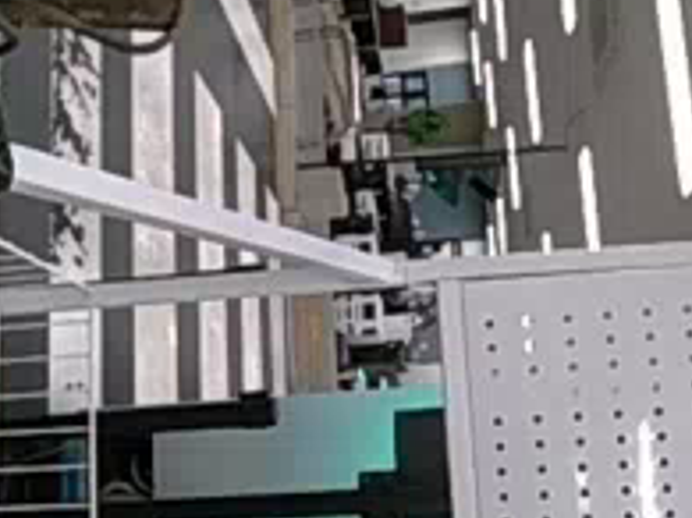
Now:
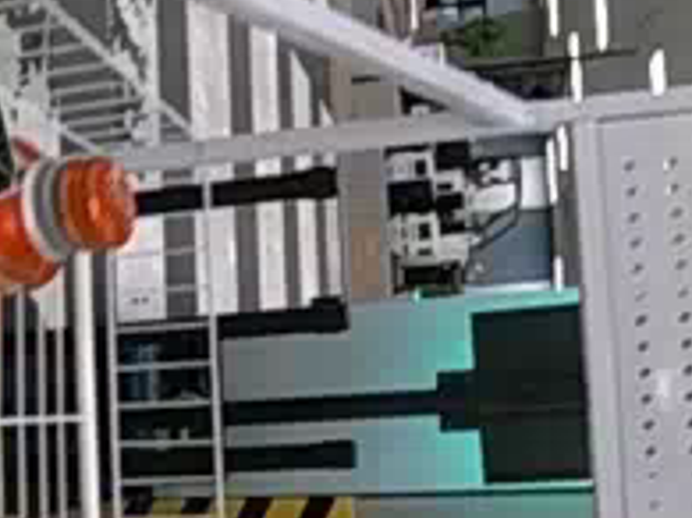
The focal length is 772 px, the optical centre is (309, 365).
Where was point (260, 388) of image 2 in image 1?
[189, 485]
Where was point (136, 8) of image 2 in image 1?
[80, 101]
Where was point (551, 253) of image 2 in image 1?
hidden
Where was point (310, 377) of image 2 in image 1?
[242, 467]
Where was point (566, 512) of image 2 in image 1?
out of view
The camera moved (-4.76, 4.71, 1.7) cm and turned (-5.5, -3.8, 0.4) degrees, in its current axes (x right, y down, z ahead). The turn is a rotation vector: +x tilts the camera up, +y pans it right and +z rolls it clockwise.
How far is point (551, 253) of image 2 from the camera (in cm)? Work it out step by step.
Same point in image 1: hidden, so can't triangulate
Estimated depth ≈ 834.9 cm
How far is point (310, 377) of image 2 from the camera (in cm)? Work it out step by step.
Same point in image 1: (242, 467)
Lens distortion: small
Without the rotation = (242, 467) rotated by (5.5, 3.8, -0.4) degrees = (294, 392)
Disparity in x = 294 − 310 = -16 px
Pixels from centre = 294 − 309 = -15 px
Depth = (focal length × move right − pixels from centre × move ahead) / disparity = (772 × (-4.76) − (-15) × 1.7) / (-16) = (-3674.72 − (-25.5)) / (-16) = -3649.22 / (-16) = 228.1 cm
